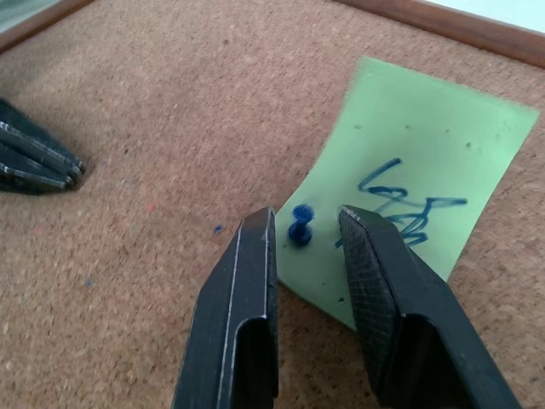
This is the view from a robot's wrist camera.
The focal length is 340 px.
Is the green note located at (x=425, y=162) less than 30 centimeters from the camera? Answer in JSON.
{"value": true}
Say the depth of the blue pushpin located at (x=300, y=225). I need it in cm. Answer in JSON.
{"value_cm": 10.4}
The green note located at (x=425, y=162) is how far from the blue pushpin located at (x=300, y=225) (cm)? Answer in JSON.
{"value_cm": 4.5}
